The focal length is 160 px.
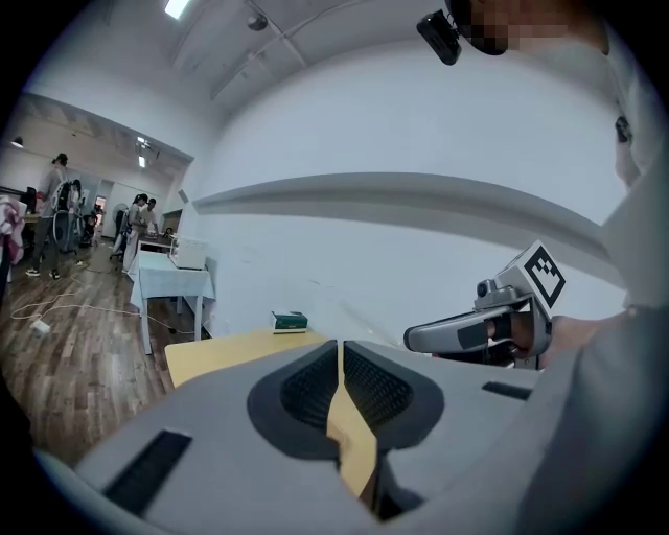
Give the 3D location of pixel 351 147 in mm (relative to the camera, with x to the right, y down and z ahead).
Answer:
(67, -520, 607)

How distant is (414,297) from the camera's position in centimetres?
59.1

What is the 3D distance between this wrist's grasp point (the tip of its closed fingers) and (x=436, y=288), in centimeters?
59.0

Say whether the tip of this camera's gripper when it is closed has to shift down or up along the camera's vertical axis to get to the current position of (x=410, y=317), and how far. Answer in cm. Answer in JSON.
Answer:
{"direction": "down", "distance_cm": 16.0}

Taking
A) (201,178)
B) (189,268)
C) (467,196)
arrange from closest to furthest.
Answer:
1. (467,196)
2. (189,268)
3. (201,178)

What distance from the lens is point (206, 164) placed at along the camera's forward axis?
5.385 feet

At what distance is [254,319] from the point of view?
981 mm

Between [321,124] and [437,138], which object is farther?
[321,124]

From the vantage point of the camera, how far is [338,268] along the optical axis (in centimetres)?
74.9

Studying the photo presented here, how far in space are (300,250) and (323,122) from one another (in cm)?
74.7

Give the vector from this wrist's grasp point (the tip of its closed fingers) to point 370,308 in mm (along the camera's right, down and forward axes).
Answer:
(139, 139, 552)

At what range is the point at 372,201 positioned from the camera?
70.8cm

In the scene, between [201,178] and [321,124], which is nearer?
[321,124]

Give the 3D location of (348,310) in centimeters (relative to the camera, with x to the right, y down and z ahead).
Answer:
(5.4, 21.2, 70.4)

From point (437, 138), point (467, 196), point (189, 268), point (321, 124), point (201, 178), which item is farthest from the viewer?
point (201, 178)

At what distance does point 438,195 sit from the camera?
1.881ft

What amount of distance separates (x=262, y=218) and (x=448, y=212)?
3.643 feet

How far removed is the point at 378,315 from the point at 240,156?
1.604 meters

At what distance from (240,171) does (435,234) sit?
1.379 meters

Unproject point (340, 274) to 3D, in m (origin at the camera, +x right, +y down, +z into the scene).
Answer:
(0.017, 0.046, 0.741)

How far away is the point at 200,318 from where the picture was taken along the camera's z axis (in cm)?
116.4

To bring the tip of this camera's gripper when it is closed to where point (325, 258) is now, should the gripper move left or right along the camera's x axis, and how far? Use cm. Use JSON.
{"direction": "left", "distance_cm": 6.4}

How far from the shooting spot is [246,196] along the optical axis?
1.173 m

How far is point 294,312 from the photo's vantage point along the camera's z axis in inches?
29.33

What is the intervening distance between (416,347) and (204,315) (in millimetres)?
1953

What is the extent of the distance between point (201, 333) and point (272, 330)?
1.434m

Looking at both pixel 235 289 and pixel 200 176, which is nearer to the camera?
pixel 235 289
